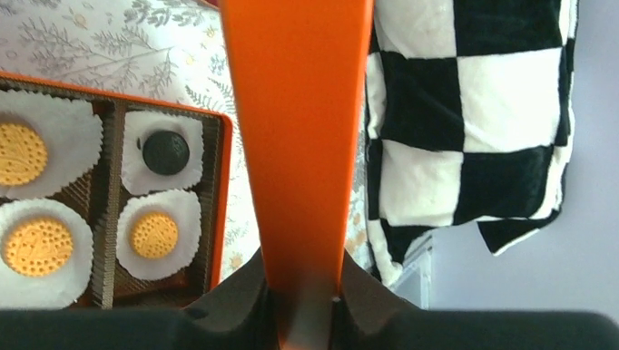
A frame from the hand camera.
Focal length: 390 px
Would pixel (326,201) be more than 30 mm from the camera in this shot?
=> Yes.
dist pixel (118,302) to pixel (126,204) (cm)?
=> Around 10 cm.
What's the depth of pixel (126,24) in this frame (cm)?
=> Around 36 cm.
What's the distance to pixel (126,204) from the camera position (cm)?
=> Around 37 cm.
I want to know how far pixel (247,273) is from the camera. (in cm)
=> Around 10 cm.
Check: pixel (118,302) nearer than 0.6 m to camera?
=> Yes.
